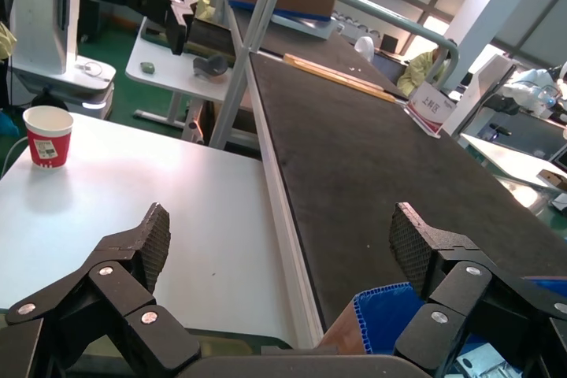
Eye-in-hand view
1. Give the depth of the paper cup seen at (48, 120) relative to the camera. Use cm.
Approximately 68.5 cm
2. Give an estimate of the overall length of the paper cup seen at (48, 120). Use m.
Approximately 0.126 m
